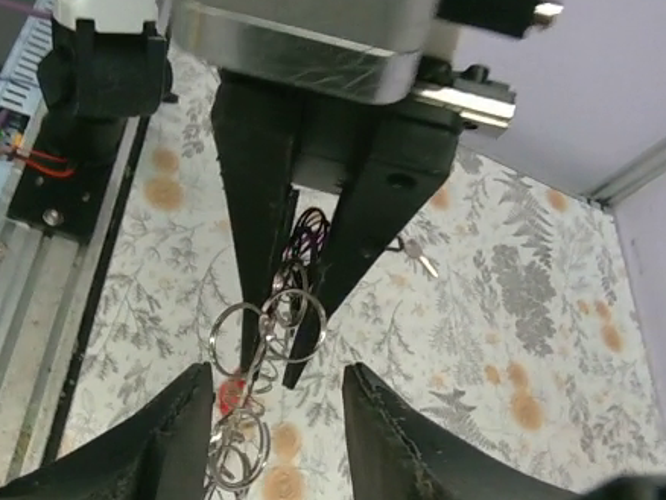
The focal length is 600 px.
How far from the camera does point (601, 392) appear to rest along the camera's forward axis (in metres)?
0.739

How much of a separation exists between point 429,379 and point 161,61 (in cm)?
39.1

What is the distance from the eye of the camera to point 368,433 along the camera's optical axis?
0.361ft

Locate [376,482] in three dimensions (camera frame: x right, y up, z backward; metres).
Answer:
(0.007, -0.040, -0.100)

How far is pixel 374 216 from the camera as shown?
171mm

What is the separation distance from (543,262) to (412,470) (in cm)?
77.4

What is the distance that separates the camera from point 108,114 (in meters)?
0.449

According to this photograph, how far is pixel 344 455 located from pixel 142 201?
0.295 m

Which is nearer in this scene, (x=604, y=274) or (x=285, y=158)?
(x=285, y=158)

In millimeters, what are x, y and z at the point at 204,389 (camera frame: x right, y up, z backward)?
(-28, -31, -127)

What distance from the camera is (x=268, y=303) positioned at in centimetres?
19.1

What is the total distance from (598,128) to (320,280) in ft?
2.724

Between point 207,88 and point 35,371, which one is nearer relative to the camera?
point 35,371

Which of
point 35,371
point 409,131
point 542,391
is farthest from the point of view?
point 542,391

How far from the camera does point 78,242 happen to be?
1.613ft

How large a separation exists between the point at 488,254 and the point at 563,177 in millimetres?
311

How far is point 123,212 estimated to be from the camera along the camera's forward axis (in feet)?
1.742

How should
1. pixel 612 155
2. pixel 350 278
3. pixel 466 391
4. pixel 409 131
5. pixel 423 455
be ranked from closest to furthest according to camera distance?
pixel 423 455, pixel 409 131, pixel 350 278, pixel 466 391, pixel 612 155

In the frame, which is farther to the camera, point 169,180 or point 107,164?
point 169,180

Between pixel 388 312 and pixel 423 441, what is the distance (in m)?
0.538

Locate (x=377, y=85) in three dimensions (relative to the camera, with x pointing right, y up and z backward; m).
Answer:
(0.007, 0.027, -0.101)

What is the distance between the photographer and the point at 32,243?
0.470 metres

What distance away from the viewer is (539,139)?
924 millimetres
